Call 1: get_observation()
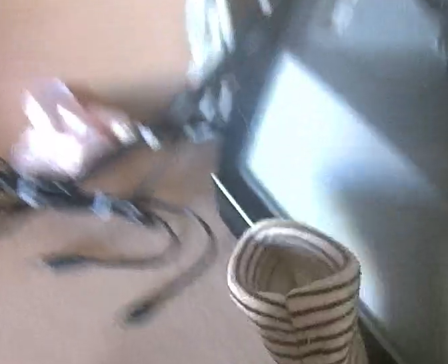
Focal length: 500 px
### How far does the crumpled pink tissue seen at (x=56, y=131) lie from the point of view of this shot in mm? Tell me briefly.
Somewhere near 305 mm.

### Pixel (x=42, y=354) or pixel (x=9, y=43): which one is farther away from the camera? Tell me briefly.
Pixel (x=9, y=43) lies farther out.

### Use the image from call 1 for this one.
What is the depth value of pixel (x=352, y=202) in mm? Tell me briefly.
I'd say 258 mm.

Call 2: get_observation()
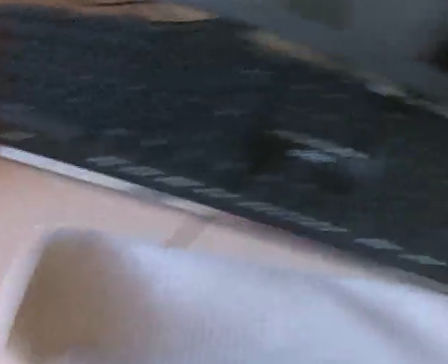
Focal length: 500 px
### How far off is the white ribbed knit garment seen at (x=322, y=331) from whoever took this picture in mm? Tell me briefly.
I'd say 233 mm.

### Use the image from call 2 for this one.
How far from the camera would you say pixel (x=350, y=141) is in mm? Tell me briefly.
Its depth is about 292 mm.

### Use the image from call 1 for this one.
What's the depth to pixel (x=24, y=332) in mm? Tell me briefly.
Pixel (x=24, y=332) sits about 247 mm away.

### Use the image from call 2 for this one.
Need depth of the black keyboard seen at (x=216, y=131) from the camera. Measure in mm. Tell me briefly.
About 290 mm.

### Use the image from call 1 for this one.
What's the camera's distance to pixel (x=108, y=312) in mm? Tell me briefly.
About 267 mm from the camera.

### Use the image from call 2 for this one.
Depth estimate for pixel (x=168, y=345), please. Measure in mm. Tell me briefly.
That's 219 mm.

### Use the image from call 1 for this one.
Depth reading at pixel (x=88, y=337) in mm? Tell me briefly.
I'd say 253 mm.

